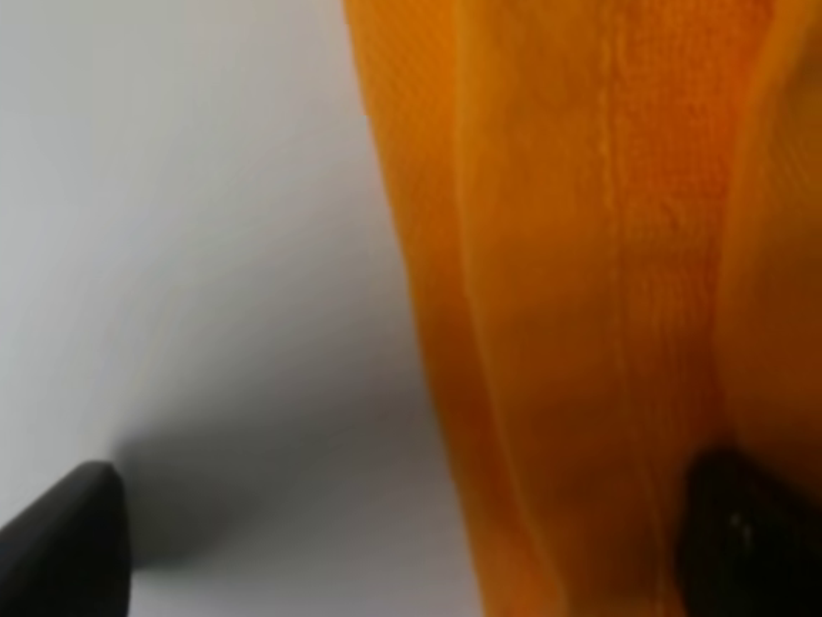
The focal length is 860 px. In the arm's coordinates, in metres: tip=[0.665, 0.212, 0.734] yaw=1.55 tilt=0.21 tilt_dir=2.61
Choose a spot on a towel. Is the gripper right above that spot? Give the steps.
Towel: pixel (594, 260)
Where the gripper would land: (396, 484)
Gap right in the picture ≈ 0.024 m
Gap up in the picture ≈ 0.035 m
Picture right, in the arm's axes = (cos(yaw), sin(yaw)) = (cos(1.55), sin(1.55)) = (0.021, 1.000)
Picture up, in the arm's axes = (-sin(yaw), cos(yaw)) = (-1.000, 0.021)
Move = gap right * picture right + gap up * picture up = 0.024 * (0.021, 1.000) + 0.035 * (-1.000, 0.021) = (-0.034, 0.025) m
Goal = tip + move = (0.665, 0.212) + (-0.034, 0.025) = (0.631, 0.237) m
Length of the move = sqrt((-0.034)^2 + 0.025^2) = 0.042 m
Lined up (within 0.02 m)? 0.042 >= 0.02, so no
